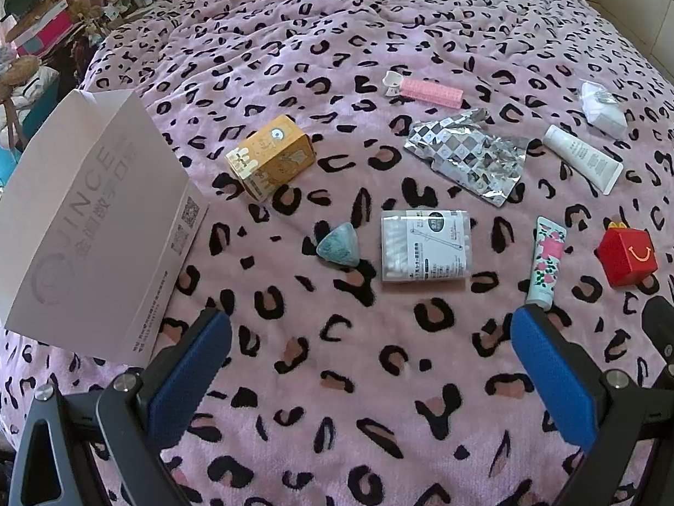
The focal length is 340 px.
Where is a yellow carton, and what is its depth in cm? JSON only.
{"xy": [270, 157], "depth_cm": 32.0}
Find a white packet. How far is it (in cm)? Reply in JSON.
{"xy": [604, 107], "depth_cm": 36.4}
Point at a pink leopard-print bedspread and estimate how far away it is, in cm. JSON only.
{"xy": [382, 392], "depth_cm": 24.6}
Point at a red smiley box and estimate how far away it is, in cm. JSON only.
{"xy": [628, 256], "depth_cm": 25.8}
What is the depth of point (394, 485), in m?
0.19
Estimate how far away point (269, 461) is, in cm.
20.4
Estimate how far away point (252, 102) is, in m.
0.44
